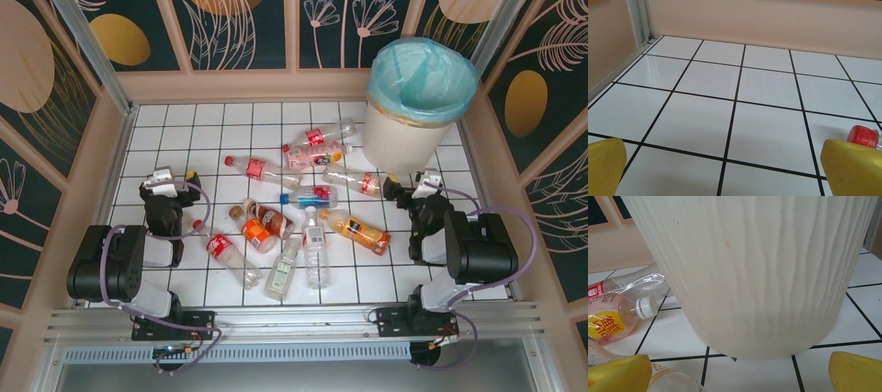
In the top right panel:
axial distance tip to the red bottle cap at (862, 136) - 8.4 cm
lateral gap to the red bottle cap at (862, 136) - 14.2 cm right
